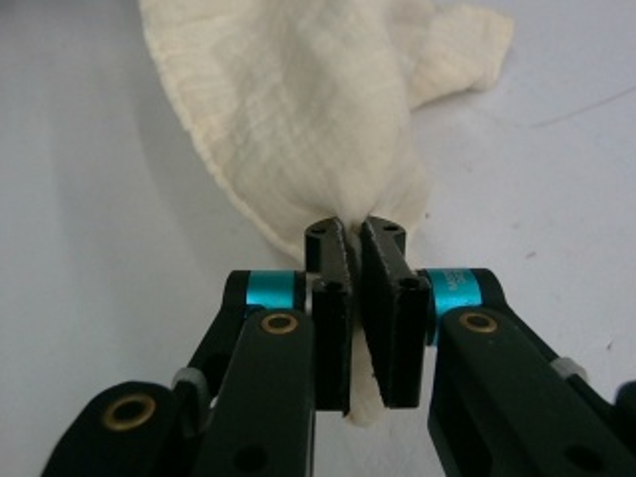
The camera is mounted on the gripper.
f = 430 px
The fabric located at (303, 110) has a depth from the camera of 0.137 m.
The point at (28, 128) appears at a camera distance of 0.219 m.
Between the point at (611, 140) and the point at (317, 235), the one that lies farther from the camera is the point at (611, 140).
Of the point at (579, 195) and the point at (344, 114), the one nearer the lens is the point at (344, 114).
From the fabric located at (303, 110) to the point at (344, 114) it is 0.016 m.
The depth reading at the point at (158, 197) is 0.193 m.
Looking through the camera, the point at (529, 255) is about 0.178 m away.
